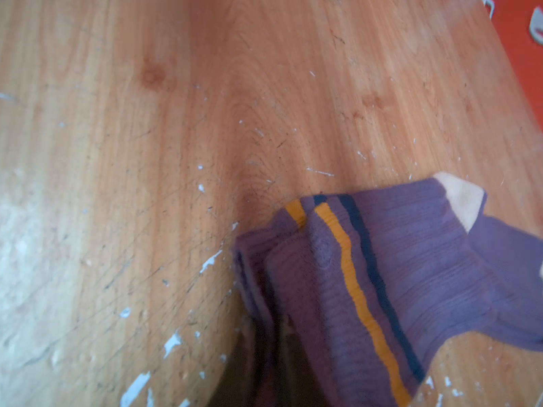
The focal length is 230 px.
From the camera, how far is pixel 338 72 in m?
0.183

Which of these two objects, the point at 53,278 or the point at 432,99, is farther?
the point at 432,99

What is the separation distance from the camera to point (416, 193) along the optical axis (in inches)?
6.52

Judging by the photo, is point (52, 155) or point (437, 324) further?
point (437, 324)

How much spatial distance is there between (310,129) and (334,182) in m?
0.037

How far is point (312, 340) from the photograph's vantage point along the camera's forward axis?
0.103 meters

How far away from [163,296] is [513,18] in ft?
2.386

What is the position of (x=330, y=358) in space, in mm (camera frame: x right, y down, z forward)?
(26, 65, 105)

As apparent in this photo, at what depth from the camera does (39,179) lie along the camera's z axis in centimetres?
8.2

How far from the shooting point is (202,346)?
3.62 inches

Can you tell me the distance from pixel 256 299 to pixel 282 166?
0.070 m

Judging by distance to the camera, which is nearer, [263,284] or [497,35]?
[263,284]

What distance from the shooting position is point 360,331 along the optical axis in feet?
0.376

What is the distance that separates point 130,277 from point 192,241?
0.084ft

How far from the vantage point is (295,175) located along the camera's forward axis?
13.6cm

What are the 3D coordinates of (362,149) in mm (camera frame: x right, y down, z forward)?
(67, -38, 170)

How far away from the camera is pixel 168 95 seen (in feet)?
0.372
